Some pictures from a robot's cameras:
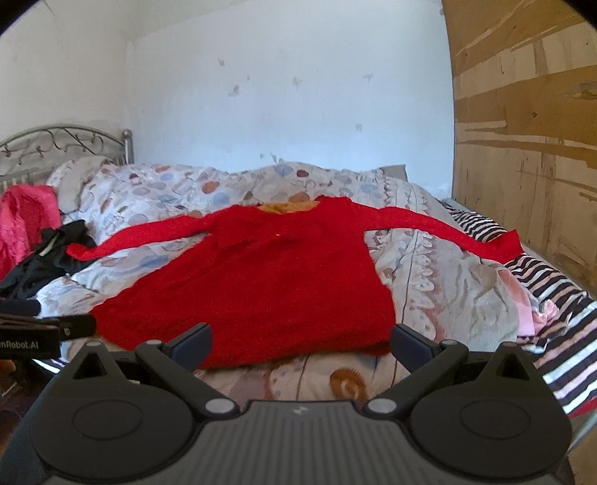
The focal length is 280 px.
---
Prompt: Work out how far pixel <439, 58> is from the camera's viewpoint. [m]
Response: 1.19

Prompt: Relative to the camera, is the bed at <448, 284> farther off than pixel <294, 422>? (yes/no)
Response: yes

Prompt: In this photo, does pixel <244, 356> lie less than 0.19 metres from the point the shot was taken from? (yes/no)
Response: no

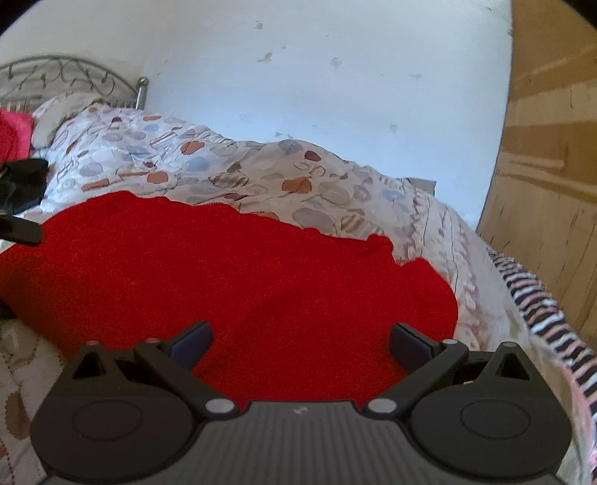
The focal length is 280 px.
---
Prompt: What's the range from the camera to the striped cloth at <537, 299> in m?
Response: 0.40

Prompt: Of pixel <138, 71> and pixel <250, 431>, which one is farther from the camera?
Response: pixel <138, 71>

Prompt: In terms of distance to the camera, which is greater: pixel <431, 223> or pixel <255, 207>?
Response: pixel <431, 223>

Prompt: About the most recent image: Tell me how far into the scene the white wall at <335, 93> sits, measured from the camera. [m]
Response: 1.25

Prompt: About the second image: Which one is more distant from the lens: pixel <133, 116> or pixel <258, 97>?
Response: pixel <258, 97>

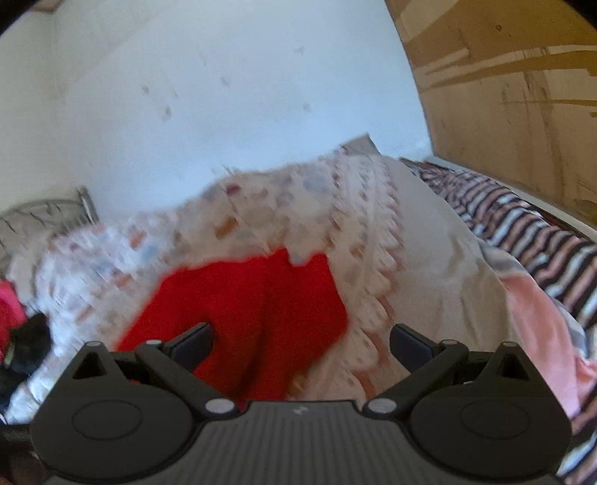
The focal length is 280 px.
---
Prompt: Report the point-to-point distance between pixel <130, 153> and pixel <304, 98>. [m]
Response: 1.14

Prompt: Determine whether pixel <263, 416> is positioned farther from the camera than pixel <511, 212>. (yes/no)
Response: no

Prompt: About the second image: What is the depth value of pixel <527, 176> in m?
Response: 0.82

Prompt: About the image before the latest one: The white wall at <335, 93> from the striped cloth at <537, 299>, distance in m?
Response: 1.31

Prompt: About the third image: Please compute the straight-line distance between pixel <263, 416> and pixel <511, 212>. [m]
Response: 0.49

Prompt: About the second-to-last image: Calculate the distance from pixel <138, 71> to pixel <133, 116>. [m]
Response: 1.24

